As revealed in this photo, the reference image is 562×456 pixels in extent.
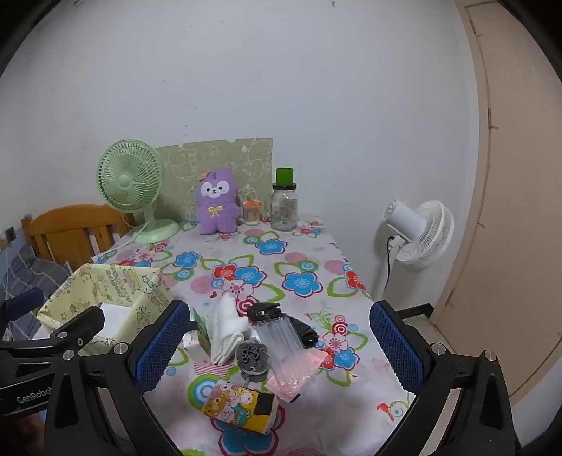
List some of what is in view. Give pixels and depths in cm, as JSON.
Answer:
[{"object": "purple plush toy", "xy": [216, 201], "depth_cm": 63.0}, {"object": "cartoon tissue packet", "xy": [239, 407], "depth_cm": 17.6}, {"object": "grey scrunchie", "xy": [253, 355], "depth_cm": 21.8}, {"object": "pale yellow cartoon-print fabric box", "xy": [105, 284], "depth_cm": 29.4}, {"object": "white floor fan", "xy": [417, 235], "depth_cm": 65.8}]

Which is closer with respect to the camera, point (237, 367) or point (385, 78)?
point (237, 367)

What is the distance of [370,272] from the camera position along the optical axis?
3.128ft

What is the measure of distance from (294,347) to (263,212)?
0.573 metres

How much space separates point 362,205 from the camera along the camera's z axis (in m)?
0.809

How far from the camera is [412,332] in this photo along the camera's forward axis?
0.071 metres

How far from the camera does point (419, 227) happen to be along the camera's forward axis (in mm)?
650

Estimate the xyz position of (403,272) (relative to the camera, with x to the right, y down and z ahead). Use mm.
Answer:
(644, 168, 987)

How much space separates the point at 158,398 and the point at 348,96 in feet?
3.056

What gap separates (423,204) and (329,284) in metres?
0.589

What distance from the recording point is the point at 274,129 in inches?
26.15

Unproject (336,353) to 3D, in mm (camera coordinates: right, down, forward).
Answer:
(80, 158, 267)

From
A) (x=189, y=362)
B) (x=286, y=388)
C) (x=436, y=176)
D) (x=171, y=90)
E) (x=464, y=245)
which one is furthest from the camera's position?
(x=464, y=245)

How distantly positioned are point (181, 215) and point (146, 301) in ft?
1.906

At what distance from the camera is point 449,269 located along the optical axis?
3.323 ft

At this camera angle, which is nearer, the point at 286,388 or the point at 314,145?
the point at 286,388

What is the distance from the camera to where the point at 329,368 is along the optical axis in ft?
0.818

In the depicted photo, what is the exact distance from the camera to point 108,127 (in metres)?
0.557
